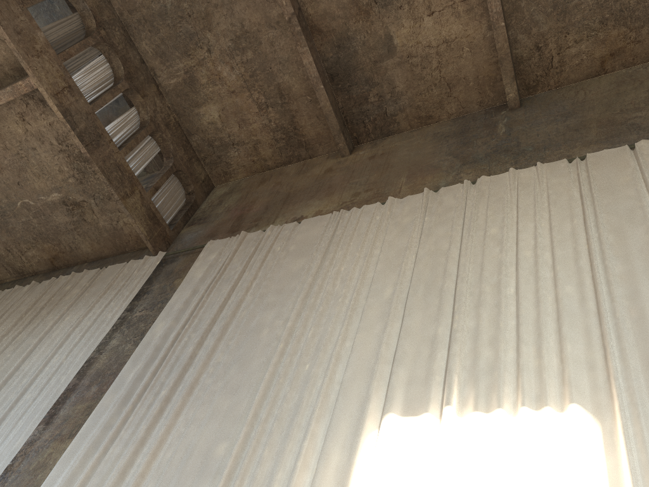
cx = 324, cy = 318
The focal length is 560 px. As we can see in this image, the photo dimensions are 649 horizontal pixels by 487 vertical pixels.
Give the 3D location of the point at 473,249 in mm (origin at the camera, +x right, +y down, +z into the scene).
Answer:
(1803, -841, 6756)

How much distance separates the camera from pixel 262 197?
11064 millimetres

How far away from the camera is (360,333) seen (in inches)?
248

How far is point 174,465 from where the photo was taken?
5879 millimetres

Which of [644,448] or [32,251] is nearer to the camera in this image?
[644,448]

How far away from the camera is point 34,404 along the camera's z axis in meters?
8.00

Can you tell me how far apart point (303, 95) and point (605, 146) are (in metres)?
5.62

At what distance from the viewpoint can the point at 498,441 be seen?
4542 mm

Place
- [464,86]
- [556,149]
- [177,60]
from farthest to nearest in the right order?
[177,60]
[464,86]
[556,149]

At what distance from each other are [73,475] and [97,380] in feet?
6.60

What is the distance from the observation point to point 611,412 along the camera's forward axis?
440 cm

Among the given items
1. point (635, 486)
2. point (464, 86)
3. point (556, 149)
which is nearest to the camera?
point (635, 486)

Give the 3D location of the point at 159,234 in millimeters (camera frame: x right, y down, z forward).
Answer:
(-3197, -1636, 10785)

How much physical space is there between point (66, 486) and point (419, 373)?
419 cm

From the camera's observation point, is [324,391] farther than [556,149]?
No

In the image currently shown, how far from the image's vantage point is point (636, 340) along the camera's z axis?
4815 mm

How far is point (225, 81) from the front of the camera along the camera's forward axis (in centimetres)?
1092

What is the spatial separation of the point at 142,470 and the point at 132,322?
12.3 feet

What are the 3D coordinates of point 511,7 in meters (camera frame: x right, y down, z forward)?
(2.99, -4.98, 8.91)

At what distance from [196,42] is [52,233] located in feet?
16.3

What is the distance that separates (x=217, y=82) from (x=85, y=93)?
8.07 ft

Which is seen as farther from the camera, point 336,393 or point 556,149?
point 556,149

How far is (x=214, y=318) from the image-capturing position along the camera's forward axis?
7848 millimetres
